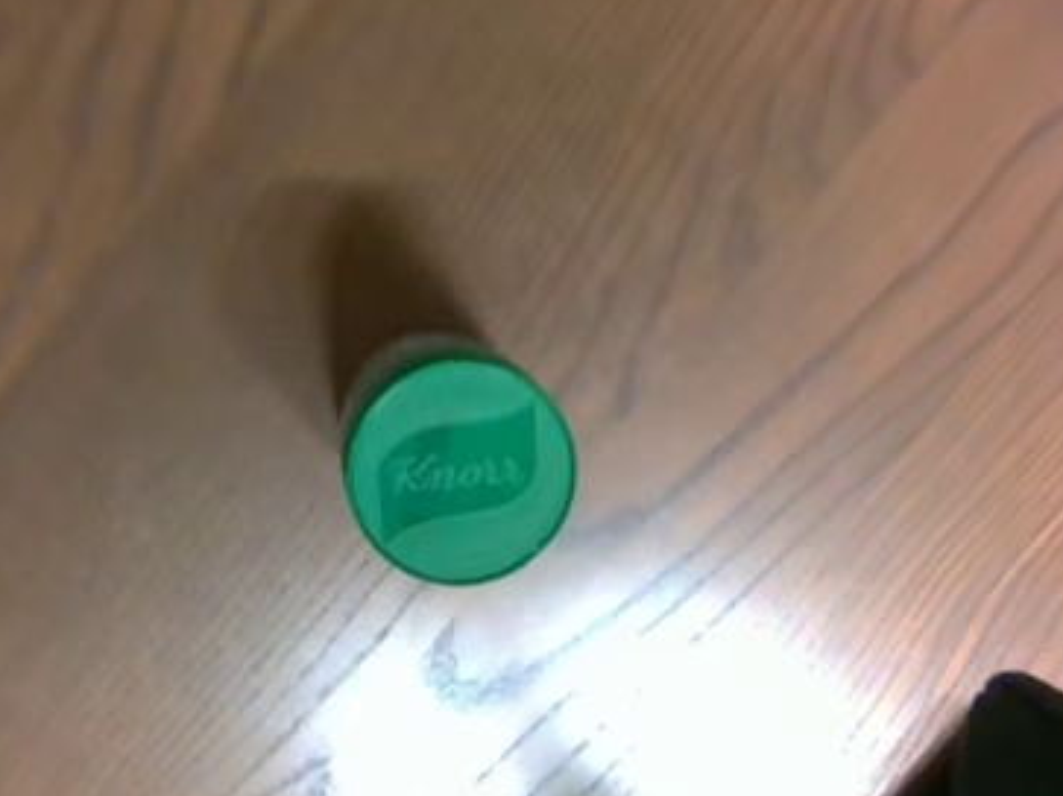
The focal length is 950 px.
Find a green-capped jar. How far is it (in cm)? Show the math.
Pixel: (458, 434)
Edges: (344, 460), (575, 460)
Size in pixels = 575 - 344 = 231 px
Real size ≈ 6.5 cm
Depth = focal length · real size / size in pixels = 950 · 6.5 / 231 = 26.7 cm
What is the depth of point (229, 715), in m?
0.362
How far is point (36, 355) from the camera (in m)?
0.332
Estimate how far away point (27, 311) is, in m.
0.329
